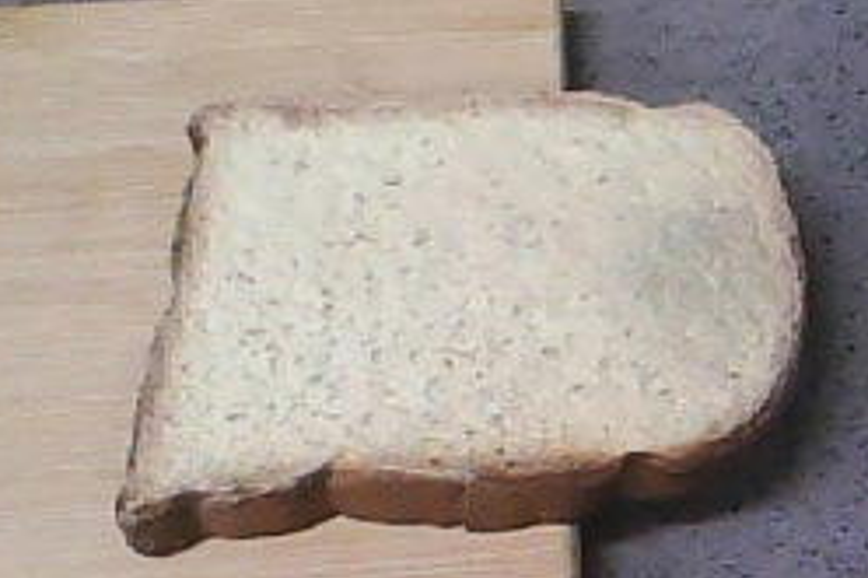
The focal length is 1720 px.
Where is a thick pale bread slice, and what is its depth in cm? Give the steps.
Location: (463, 313)
Opposite edges: (160, 330), (803, 309)
Apparent size = √((803 - 160)² + (330 - 309)²) = 643 px
Real size ≈ 13.6 cm
Distance = focal length · real size / apparent size = 1720 · 13.6 / 643 = 36.4 cm
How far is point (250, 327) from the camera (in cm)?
36.6
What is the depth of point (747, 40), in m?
0.462
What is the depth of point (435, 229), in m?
0.381
